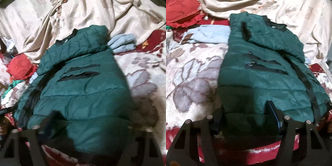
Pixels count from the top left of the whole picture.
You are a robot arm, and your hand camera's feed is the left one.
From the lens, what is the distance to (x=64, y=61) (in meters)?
0.336

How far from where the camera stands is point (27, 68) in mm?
629

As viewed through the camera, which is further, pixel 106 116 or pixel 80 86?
pixel 80 86

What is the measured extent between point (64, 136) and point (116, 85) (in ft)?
0.339

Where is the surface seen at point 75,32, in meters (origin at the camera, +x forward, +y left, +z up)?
(0.401, 0.044, 0.302)

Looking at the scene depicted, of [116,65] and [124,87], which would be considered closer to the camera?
[124,87]

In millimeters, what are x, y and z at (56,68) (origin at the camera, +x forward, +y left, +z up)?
(340, 118, 69)

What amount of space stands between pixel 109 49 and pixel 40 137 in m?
0.318

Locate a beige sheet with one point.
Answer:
(41, 25)

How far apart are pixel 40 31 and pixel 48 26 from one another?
0.261ft

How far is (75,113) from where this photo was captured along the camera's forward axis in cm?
10.5

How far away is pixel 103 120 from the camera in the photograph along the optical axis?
7.9 cm

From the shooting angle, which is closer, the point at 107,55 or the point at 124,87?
the point at 124,87

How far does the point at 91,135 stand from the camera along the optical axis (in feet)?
0.228

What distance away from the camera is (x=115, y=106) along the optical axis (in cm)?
8.5

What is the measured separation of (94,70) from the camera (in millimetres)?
172

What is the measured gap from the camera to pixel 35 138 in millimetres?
48

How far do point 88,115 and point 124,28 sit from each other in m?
0.430
